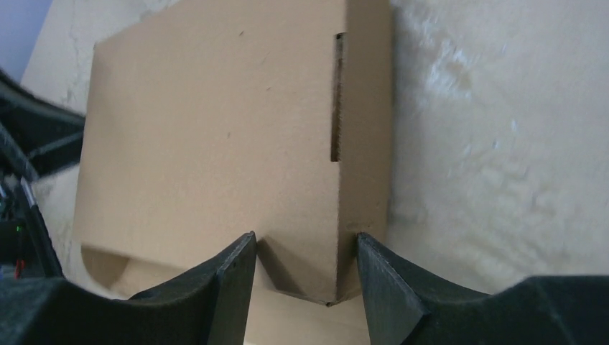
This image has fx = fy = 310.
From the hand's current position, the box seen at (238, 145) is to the left.
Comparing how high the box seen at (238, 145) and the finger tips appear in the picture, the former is higher.
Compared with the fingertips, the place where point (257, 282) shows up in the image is lower.
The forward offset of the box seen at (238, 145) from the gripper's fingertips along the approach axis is 47 mm.
